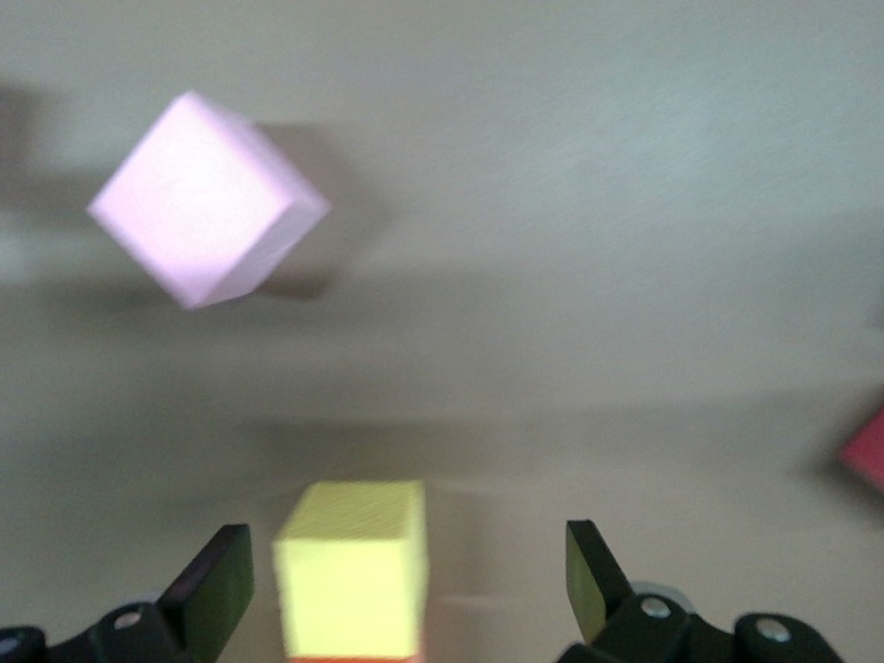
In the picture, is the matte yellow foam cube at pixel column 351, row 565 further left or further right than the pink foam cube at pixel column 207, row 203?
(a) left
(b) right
b
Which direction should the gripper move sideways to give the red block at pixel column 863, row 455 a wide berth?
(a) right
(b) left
b
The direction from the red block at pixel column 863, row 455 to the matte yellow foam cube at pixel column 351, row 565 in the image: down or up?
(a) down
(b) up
a
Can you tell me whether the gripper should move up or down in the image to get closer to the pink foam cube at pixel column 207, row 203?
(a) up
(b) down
a
